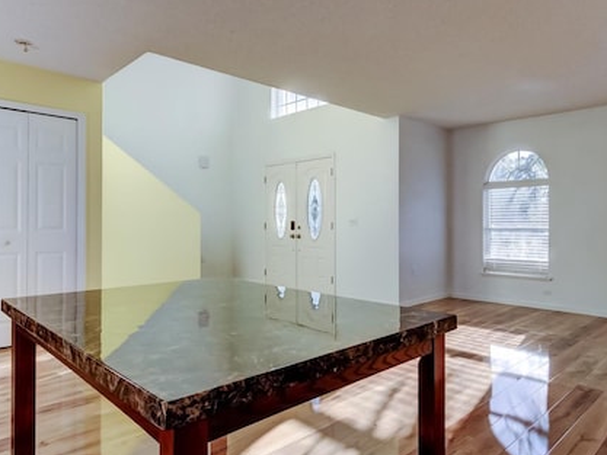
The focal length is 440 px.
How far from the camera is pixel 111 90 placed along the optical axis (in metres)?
6.88

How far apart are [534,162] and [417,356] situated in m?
4.98

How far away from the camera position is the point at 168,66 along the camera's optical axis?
291 inches

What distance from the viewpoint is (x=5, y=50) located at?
3.79m

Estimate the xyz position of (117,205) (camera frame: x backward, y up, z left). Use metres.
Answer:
(-5.97, 0.29, 2.32)

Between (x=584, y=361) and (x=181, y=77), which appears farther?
(x=181, y=77)

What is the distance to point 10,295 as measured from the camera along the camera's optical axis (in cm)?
418

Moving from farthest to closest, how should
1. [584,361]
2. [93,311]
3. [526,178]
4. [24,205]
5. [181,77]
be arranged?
[181,77], [526,178], [24,205], [584,361], [93,311]

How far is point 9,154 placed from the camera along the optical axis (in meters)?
4.14

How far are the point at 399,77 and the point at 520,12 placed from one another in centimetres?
147

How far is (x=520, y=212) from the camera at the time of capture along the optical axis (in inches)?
214

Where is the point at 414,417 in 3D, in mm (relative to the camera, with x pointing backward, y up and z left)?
(-2392, -1051, -619)

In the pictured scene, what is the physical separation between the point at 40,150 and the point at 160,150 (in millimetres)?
3185

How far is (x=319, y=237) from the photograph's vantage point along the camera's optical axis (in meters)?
6.64

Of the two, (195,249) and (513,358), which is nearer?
(513,358)

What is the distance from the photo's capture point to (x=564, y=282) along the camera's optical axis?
16.4 ft

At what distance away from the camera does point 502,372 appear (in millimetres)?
2996

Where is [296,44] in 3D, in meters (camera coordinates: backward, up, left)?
(-3.31, 1.39, 0.04)

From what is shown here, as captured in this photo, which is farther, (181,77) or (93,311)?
(181,77)

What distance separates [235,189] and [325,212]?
2368 mm

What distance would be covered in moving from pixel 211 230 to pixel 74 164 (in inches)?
149

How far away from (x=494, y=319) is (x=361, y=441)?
121 inches

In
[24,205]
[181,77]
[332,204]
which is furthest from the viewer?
[181,77]
